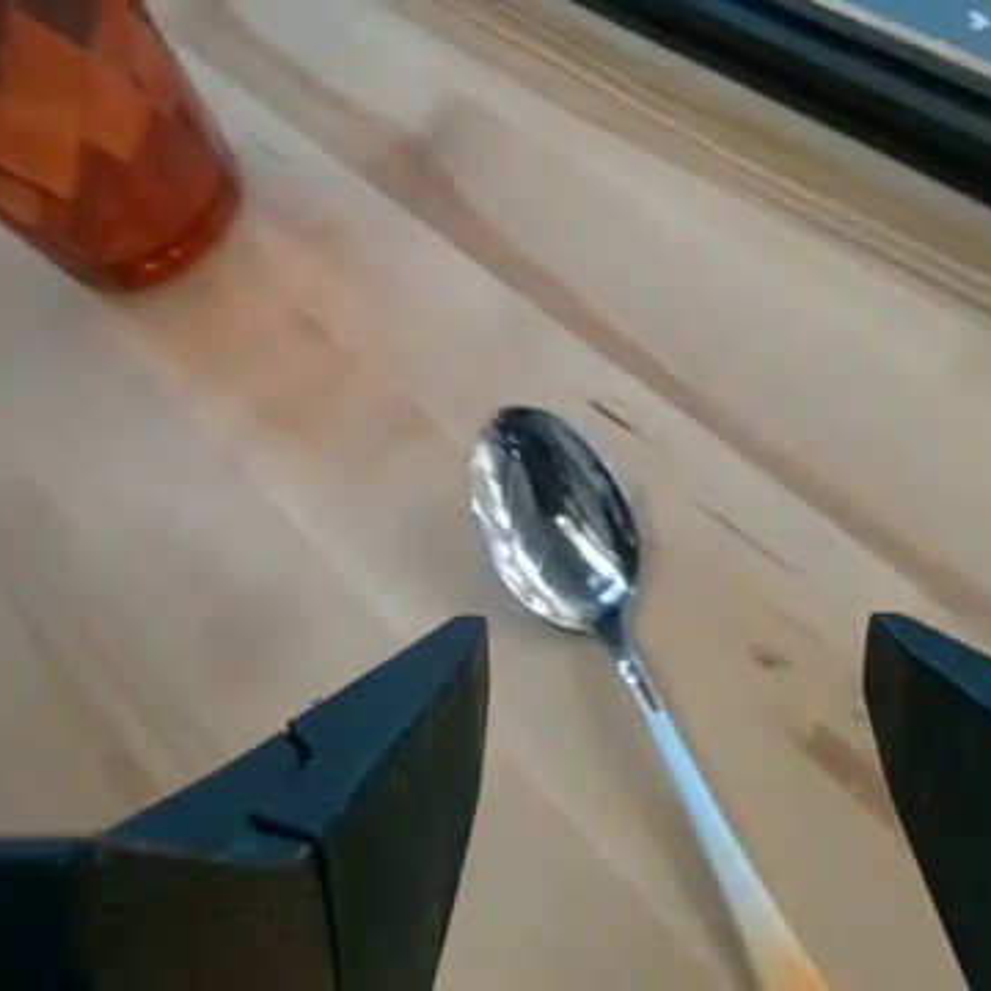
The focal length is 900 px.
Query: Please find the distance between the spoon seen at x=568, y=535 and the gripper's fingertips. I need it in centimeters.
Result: 9.2 centimeters.
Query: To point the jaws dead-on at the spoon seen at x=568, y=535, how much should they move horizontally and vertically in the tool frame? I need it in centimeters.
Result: Left 1.9 centimeters, down 2.1 centimeters.
